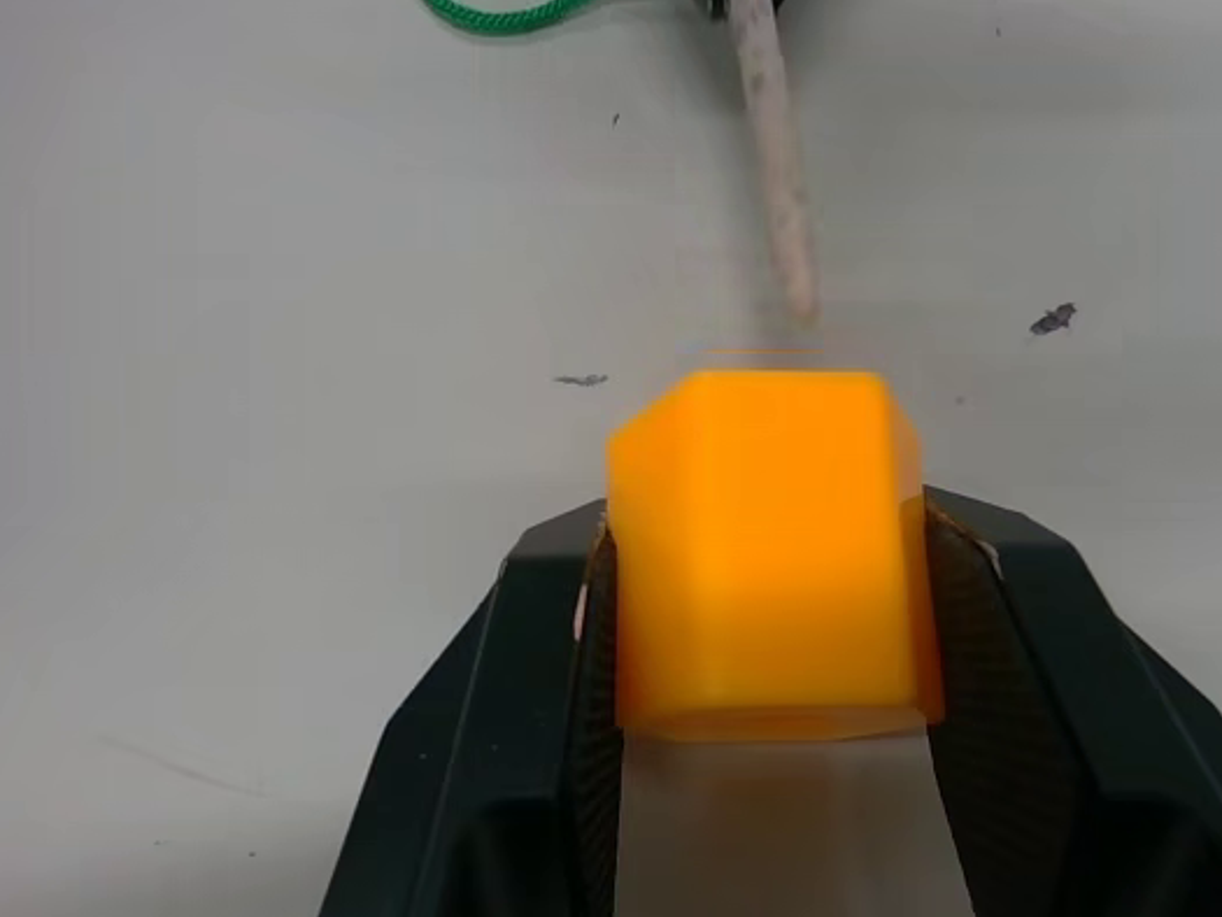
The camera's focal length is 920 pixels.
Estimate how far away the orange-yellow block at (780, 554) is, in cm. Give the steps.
Physical size ~ 2.7 cm
Endpoints: (617, 562), (924, 548)
Size in the image = sqrt((924 - 617)**2 + (562 - 548)**2) = 307 px
Depth = focal length * physical size / size in the image = 920 * 2.7 / 307 = 8.1 cm
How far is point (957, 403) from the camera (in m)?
0.11
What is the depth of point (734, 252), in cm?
11.4
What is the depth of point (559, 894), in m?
0.06
